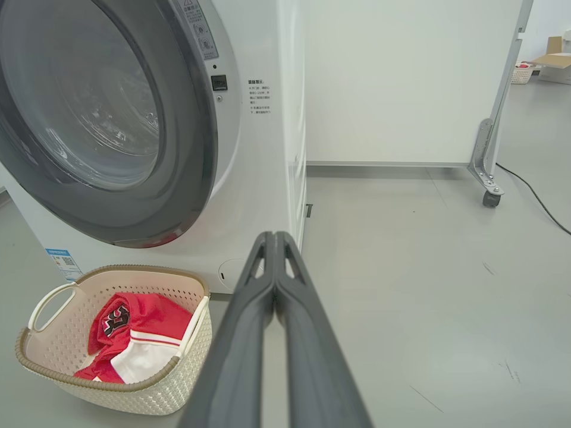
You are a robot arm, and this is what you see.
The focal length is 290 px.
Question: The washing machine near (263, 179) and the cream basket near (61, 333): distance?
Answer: Close to 47.6 centimeters.

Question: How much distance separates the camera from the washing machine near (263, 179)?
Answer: Looks like 49.0 centimeters.

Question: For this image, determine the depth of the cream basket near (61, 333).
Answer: I'd estimate 49.4 centimeters.

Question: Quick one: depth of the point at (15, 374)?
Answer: The camera is 52.1 centimeters from the point at (15, 374).

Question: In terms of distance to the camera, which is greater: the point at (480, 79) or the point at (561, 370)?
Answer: the point at (480, 79)

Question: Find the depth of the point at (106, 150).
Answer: About 52.5 centimeters from the camera.

